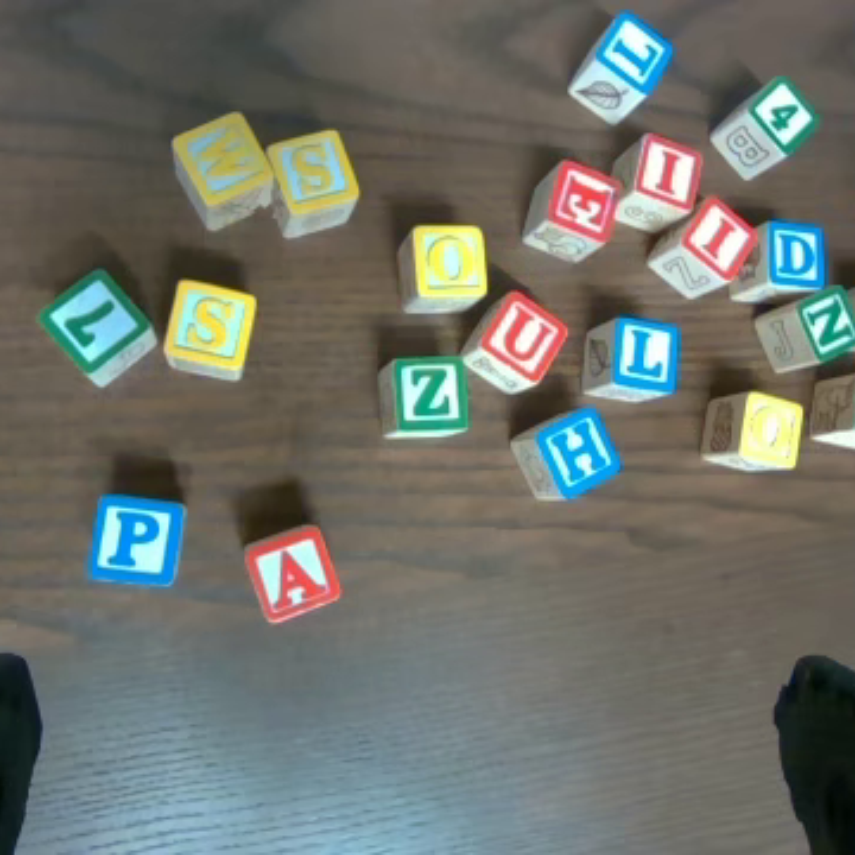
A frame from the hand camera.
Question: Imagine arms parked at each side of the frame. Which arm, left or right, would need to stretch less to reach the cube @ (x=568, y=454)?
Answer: right

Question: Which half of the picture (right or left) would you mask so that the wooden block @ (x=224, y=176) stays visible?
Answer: right

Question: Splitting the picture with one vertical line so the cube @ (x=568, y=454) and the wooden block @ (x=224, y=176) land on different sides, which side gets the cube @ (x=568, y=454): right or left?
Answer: right

